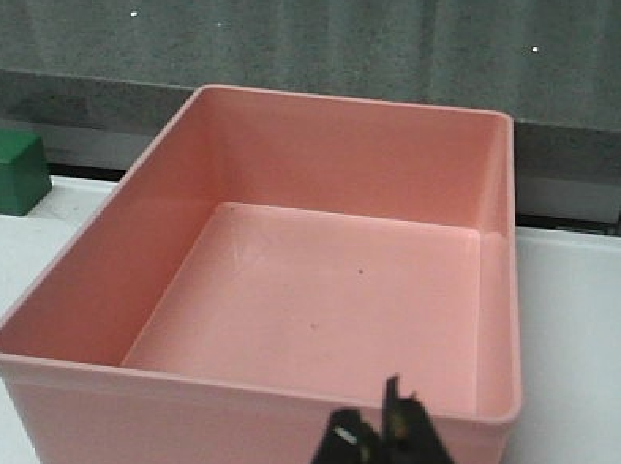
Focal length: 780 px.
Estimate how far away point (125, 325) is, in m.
0.481
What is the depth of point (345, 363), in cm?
48.9
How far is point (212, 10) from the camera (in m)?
0.780
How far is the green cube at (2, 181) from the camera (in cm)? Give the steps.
True size ≈ 6.7 cm
Edge pixels: (2, 130), (2, 212)
Apparent size = 212 - 130 = 82 px
Depth = focal length × true size / apparent size = 780 × 6.7 / 82 = 63.7 cm
